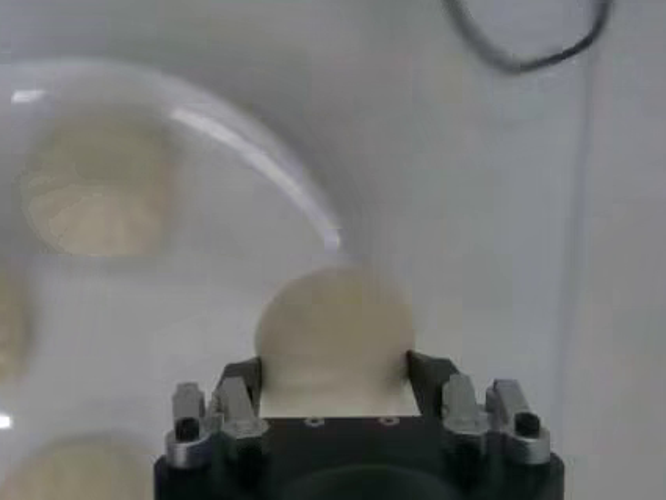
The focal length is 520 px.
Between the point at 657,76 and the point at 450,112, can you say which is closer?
the point at 450,112

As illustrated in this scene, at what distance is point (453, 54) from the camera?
0.390 meters

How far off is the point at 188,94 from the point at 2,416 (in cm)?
21.0

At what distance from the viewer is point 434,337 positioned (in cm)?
38.7

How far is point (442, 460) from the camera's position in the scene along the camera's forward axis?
0.479 ft

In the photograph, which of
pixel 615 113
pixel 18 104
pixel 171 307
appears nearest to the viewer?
pixel 18 104

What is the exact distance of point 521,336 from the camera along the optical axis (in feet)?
1.365

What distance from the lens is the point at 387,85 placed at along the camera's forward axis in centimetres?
37.0

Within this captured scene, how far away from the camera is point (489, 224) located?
403 millimetres

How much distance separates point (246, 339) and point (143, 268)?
7.7 cm

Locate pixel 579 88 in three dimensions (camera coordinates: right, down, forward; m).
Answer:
(0.203, -0.134, 0.432)

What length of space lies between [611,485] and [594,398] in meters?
0.078

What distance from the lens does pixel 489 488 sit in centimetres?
13.7

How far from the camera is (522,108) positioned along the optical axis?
1.354 ft

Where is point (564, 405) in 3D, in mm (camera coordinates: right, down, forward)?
(191, 128, 430)

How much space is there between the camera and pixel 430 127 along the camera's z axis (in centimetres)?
38.3

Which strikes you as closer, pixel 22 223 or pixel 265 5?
pixel 22 223

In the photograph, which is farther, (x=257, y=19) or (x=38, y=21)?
(x=257, y=19)

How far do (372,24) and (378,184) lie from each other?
0.113m

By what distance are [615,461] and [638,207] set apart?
22.0cm

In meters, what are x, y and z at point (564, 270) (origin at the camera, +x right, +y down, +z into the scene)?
(0.190, 0.017, 0.429)

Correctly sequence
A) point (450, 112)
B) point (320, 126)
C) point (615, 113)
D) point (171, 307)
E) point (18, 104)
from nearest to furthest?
point (18, 104) → point (171, 307) → point (320, 126) → point (450, 112) → point (615, 113)

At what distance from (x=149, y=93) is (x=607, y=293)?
392 mm
